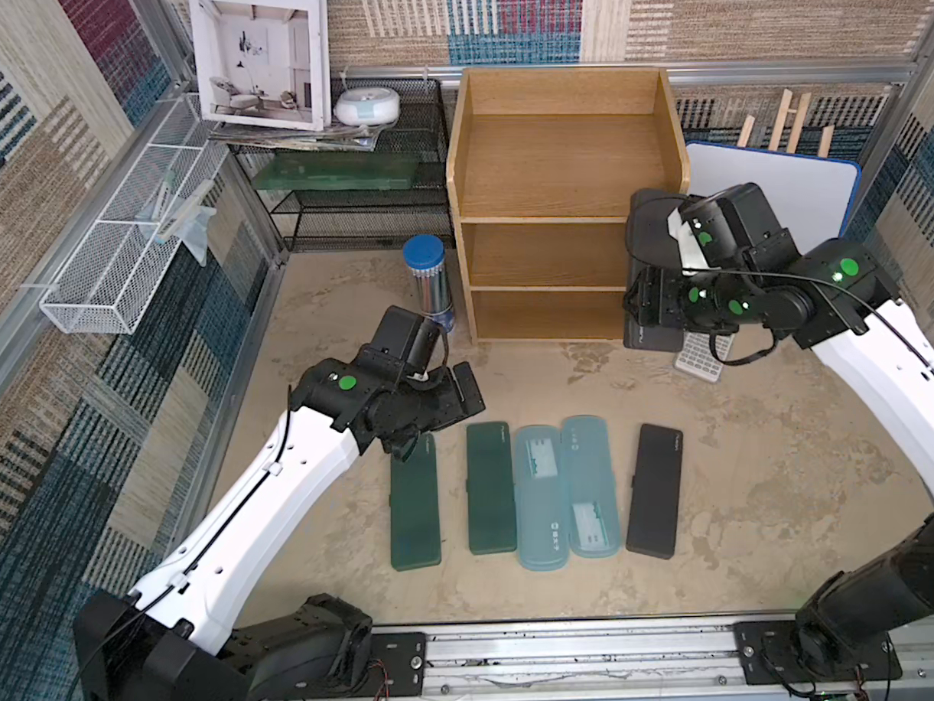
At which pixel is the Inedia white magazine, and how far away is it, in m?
(261, 11), 0.795 m
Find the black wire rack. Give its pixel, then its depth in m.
(401, 190), 0.959 m
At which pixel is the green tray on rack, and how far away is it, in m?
(287, 171), 1.008 m
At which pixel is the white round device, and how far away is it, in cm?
(355, 106), 87.3 cm
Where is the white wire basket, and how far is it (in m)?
(100, 288), 0.707 m
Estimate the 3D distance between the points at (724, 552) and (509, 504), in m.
0.322
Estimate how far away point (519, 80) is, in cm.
92.8
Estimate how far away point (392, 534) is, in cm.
83.4
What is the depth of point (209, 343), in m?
1.025
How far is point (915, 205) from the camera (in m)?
1.003
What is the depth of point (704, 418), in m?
0.977
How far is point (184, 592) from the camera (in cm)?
40.4
